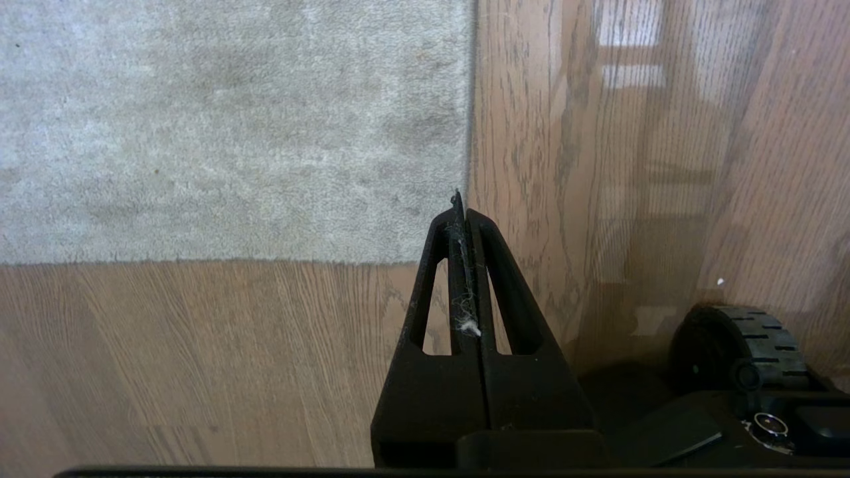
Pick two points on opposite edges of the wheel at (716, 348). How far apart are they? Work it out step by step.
True size ≈ 13.4 cm
Endpoints: (670, 350), (797, 346)
Apparent size = sqrt((797 - 670)^2 + (350 - 346)^2) = 127 px
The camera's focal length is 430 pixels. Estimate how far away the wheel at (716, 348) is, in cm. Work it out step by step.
Distance = focal length * true size / apparent size = 430 * 13.4 / 127 = 45.4 cm
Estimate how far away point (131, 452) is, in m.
0.678
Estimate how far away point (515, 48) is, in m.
0.413
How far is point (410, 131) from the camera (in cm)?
43.3
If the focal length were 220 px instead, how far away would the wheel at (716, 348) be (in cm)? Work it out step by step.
Distance = focal length * true size / apparent size = 220 * 13.4 / 127 = 23.2 cm
